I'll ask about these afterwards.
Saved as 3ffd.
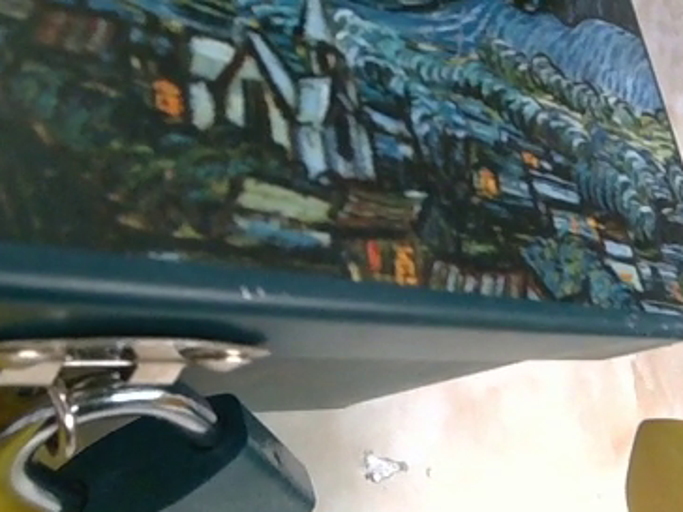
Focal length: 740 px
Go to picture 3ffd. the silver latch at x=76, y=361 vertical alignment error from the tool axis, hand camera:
3.6 centimeters up
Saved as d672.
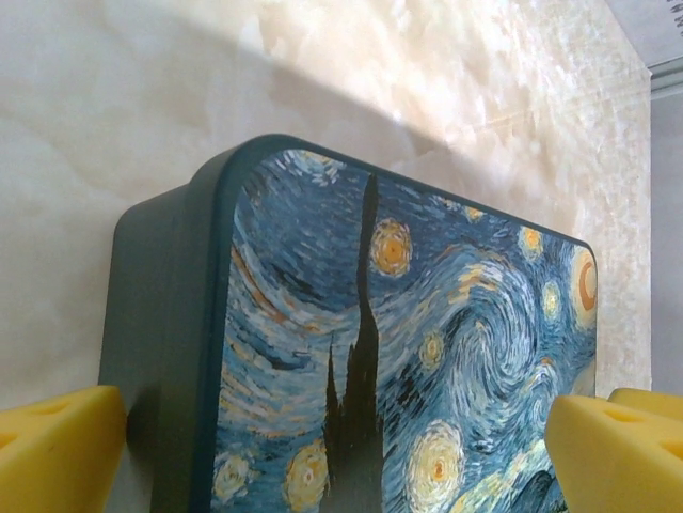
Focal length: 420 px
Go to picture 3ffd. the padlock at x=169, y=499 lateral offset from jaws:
1.9 centimeters left
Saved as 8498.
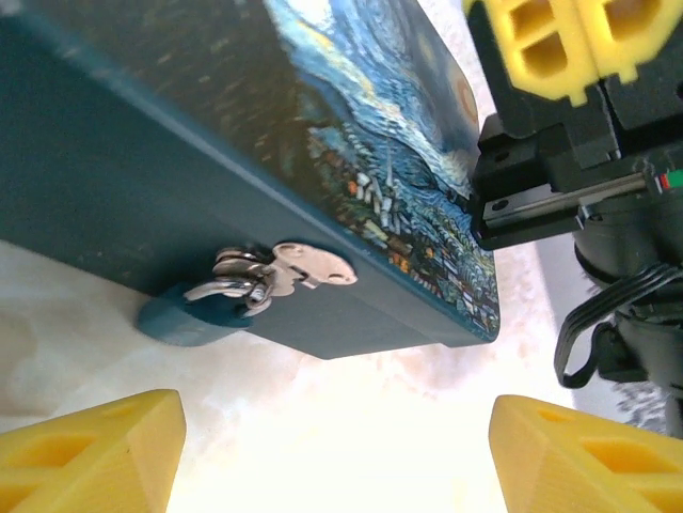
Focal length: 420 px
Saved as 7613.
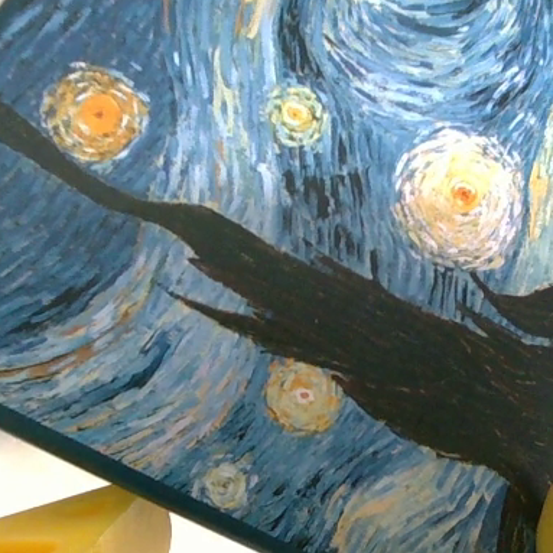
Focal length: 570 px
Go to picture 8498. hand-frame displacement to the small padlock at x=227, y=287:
2.6 centimeters left, 2.2 centimeters up and 1.8 centimeters forward
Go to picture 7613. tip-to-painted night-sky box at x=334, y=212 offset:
0.4 centimeters left, 4.7 centimeters up and 1.2 centimeters forward
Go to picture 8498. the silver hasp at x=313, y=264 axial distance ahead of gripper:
1.3 centimeters
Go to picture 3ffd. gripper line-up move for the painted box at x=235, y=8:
1.0 centimeters left and 5.8 centimeters up
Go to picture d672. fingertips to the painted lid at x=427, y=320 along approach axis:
1.3 centimeters
